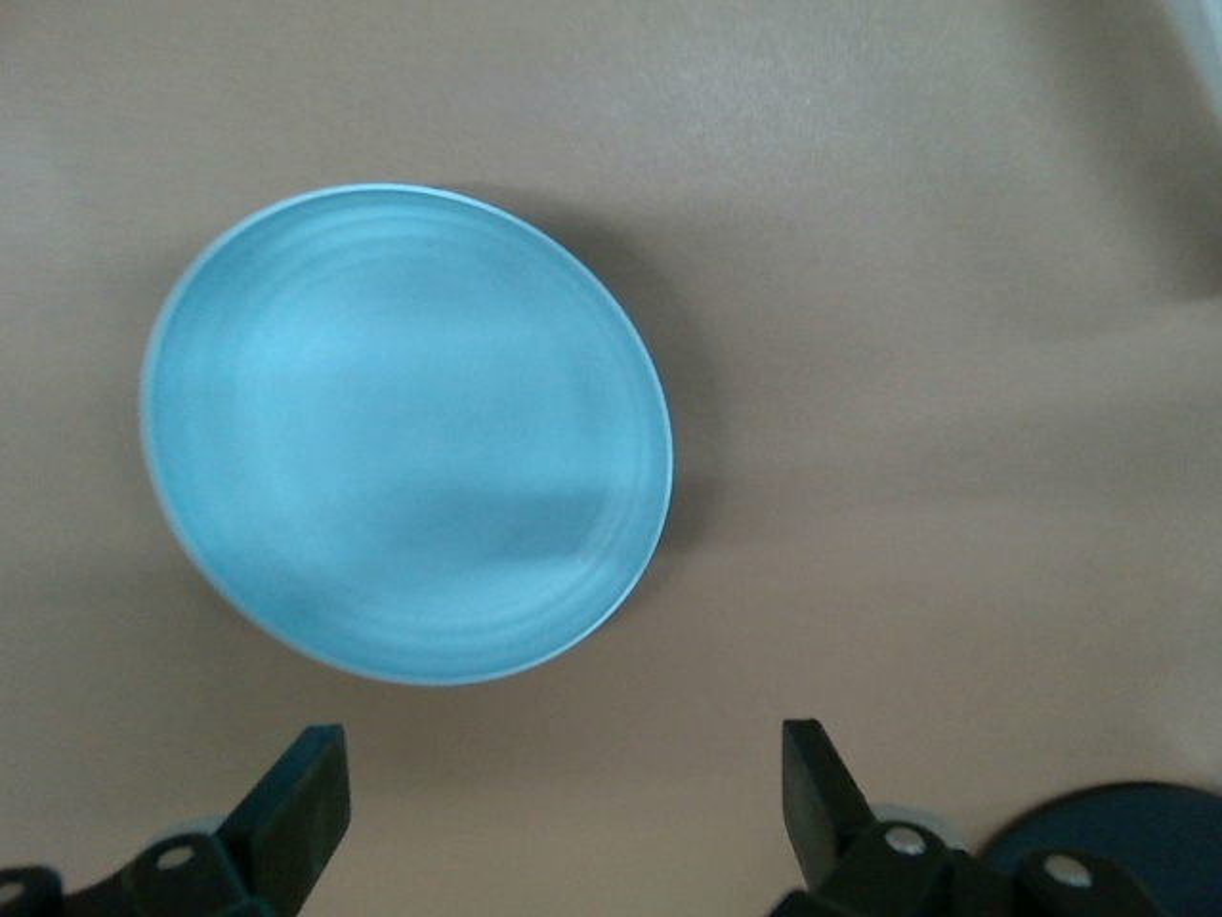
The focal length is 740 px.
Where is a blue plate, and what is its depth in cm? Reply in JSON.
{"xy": [405, 421], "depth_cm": 29.7}
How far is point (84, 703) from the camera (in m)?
0.35
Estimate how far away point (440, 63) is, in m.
0.25
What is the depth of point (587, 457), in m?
0.30
